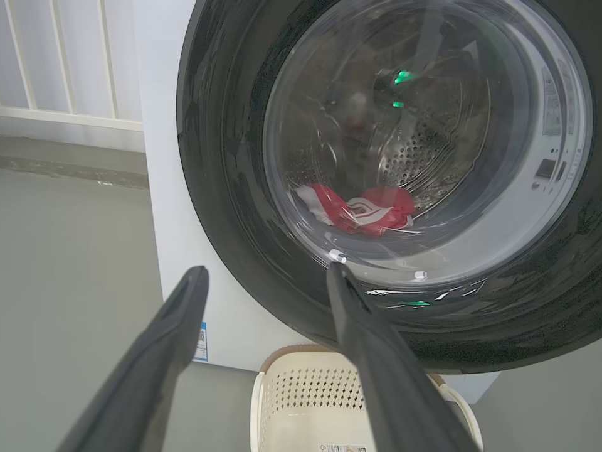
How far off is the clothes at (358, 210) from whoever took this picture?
421 mm
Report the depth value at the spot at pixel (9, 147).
951 mm
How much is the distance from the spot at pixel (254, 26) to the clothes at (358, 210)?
253 mm
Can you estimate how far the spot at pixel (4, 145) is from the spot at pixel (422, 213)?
1341 mm
